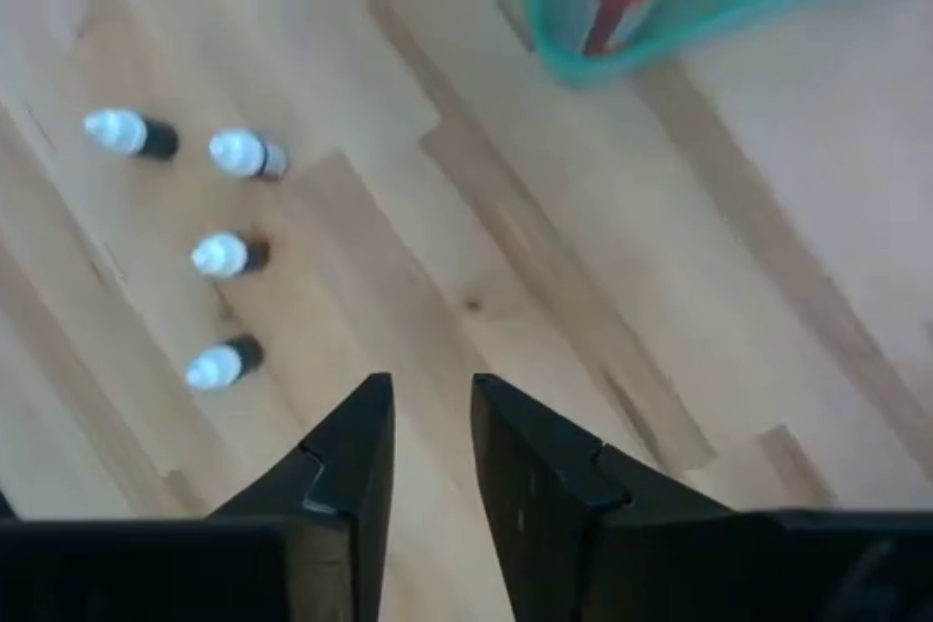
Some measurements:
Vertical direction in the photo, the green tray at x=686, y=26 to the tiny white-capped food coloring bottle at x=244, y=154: down.
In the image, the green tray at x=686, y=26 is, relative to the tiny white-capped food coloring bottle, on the right.
